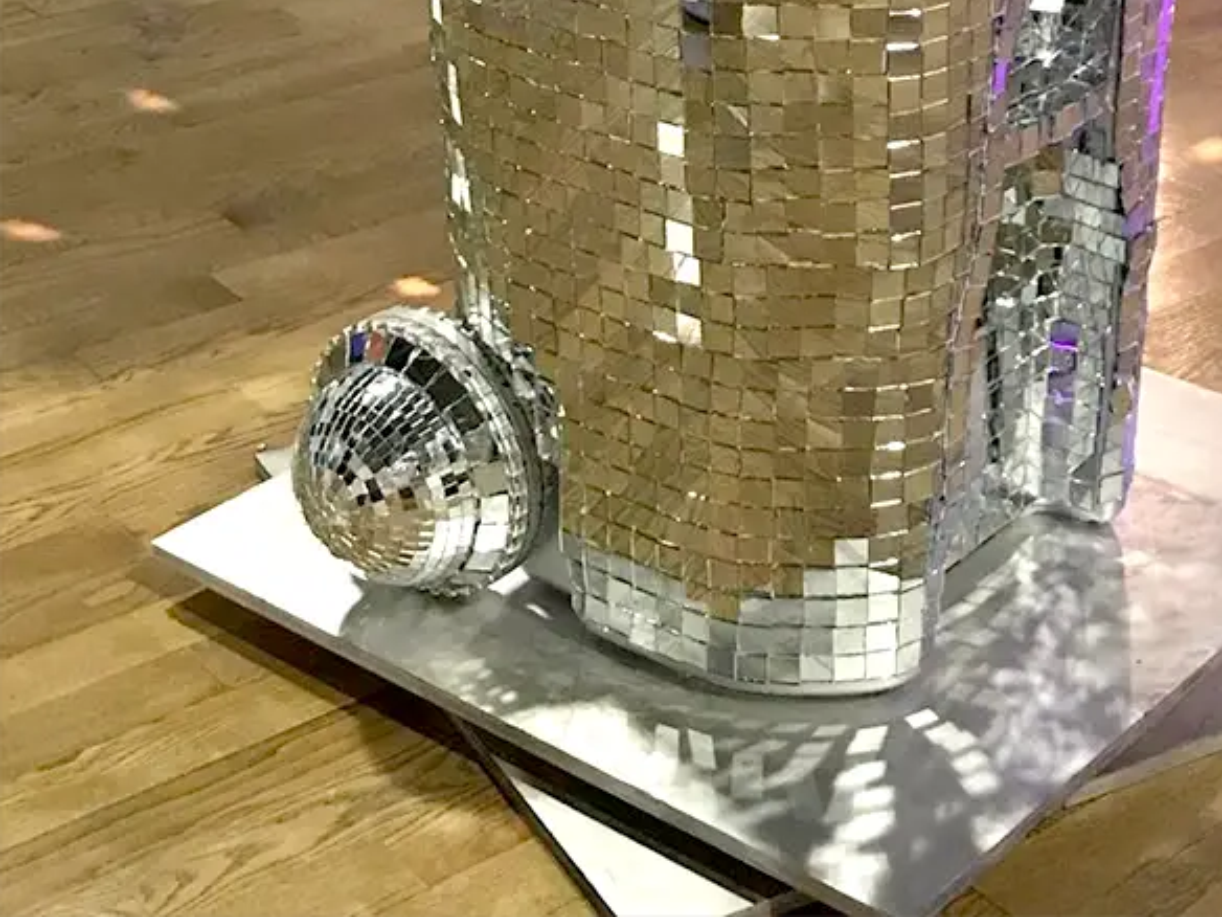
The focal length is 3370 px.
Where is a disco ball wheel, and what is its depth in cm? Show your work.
Pixel: (419, 457)
Edge pixels: (367, 321), (471, 589)
Apparent size = sqrt((471 - 367)**2 + (589 - 321)**2) = 287 px
True size ~ 24.0 cm
Depth = focal length * true size / apparent size = 3370 * 24.0 / 287 = 281.8 cm
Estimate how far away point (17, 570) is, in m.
3.230
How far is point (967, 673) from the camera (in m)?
2.854
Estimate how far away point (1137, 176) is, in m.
2.907
